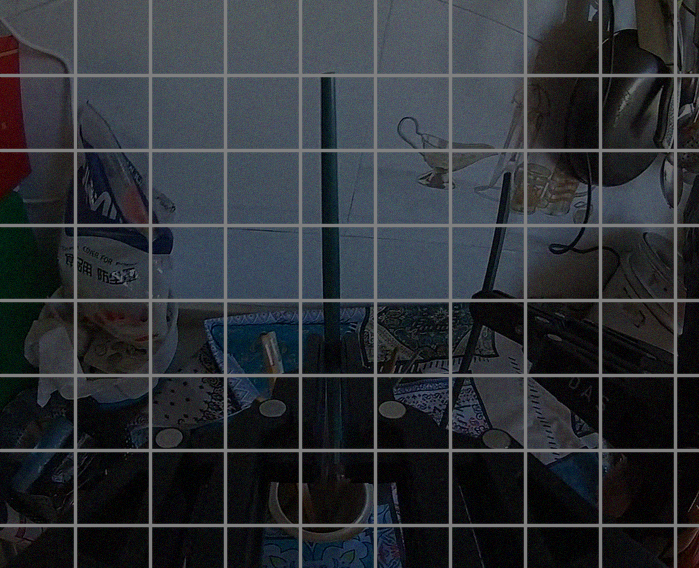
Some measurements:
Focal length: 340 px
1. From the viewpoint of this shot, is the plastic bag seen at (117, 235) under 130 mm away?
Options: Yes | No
No
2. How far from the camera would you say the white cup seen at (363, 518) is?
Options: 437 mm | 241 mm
241 mm
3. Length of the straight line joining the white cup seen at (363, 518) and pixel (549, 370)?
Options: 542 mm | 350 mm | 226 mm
226 mm
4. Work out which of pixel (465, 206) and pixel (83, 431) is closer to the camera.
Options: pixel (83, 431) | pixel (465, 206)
pixel (83, 431)
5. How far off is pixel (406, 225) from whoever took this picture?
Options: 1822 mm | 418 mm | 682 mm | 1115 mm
418 mm
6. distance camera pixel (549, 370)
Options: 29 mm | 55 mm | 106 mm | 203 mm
106 mm
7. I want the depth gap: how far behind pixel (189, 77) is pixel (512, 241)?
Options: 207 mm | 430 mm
207 mm
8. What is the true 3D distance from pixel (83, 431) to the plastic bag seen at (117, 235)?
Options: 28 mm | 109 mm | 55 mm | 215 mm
215 mm
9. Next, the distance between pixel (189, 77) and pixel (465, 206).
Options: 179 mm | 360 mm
360 mm
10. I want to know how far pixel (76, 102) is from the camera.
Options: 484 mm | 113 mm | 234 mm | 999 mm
234 mm
